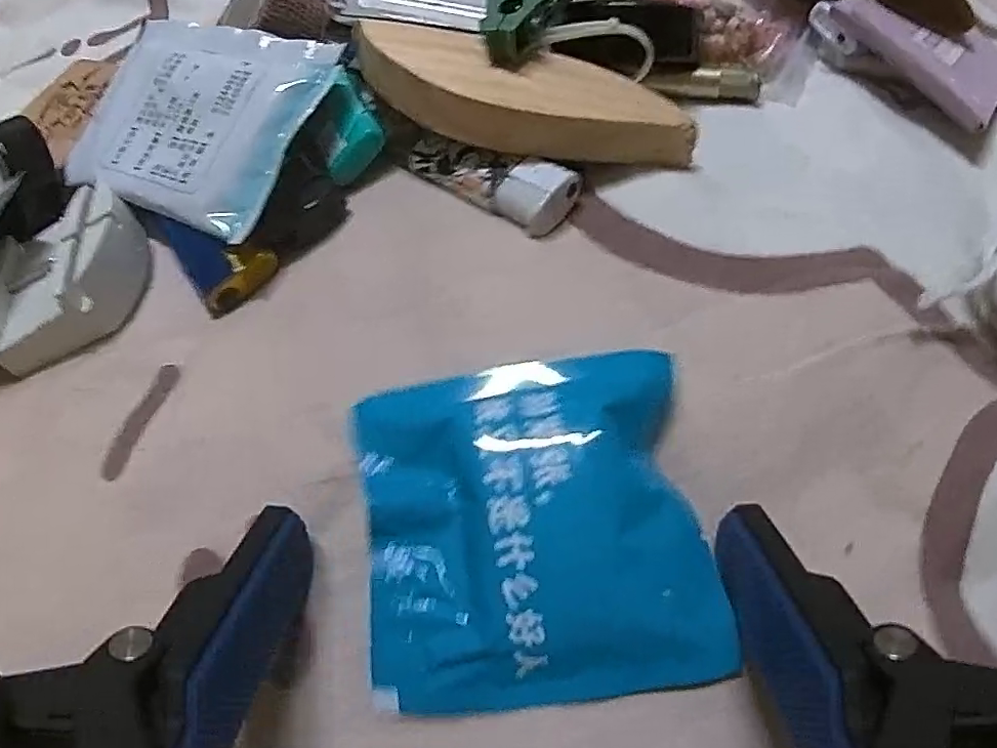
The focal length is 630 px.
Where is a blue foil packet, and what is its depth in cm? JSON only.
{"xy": [539, 565], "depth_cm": 9.9}
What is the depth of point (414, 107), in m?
0.152
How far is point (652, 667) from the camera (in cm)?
9.8
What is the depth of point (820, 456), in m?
0.119
